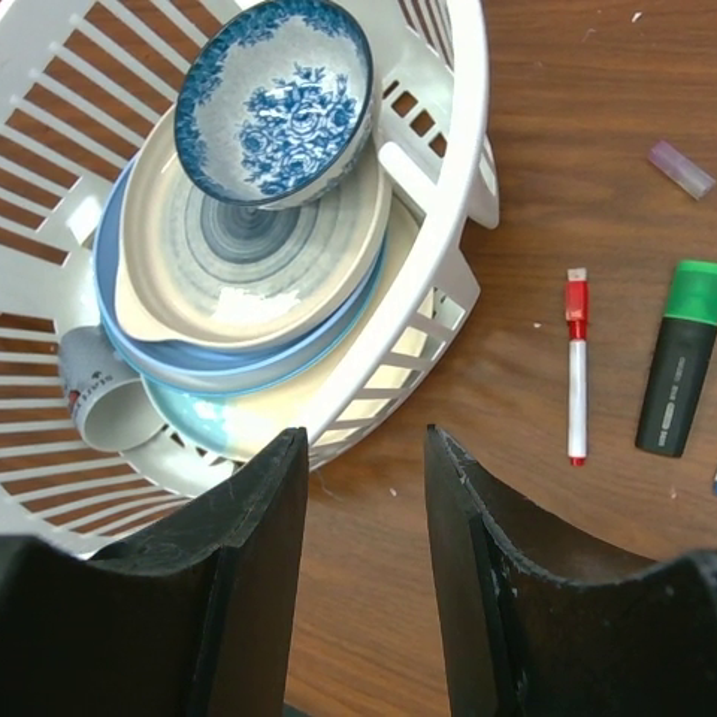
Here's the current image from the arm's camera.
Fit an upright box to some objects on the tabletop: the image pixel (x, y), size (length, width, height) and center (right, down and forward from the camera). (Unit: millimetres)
1. red marker: [577, 290], [111, 12, 16], [126, 5, 335] mm

